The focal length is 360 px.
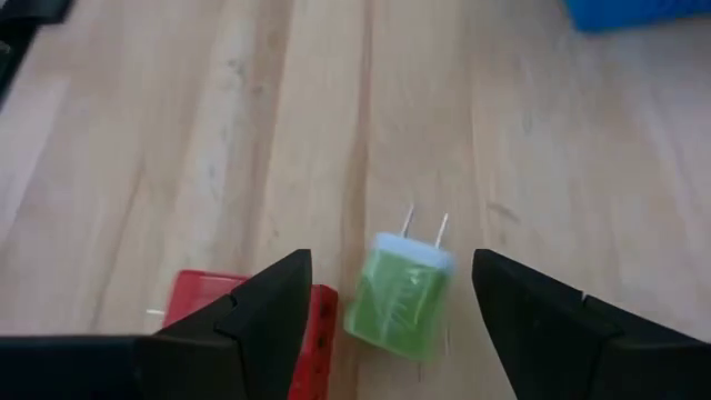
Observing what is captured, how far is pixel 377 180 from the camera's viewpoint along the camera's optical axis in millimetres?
157

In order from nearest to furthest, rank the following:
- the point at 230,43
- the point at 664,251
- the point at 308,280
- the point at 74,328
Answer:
the point at 308,280 → the point at 664,251 → the point at 74,328 → the point at 230,43

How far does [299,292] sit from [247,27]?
0.580ft

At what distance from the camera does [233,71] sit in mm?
196

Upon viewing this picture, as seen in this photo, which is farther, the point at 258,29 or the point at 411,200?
the point at 258,29

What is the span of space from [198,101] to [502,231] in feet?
0.54

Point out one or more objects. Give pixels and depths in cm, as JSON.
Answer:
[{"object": "green plug", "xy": [399, 293], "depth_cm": 10.9}]

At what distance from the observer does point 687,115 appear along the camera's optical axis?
0.467 ft

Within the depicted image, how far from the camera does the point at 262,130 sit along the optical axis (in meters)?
0.18

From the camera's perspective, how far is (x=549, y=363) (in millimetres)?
70

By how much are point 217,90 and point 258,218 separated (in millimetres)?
81

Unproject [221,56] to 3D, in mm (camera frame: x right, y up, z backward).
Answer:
(-76, 82, -203)

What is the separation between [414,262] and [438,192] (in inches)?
1.86

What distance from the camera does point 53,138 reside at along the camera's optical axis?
0.671ft

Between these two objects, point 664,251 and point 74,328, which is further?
point 74,328

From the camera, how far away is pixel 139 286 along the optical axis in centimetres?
16.0

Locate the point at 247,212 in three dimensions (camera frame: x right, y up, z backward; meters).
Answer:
(-0.050, -0.005, -0.163)

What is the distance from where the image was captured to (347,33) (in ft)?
0.63
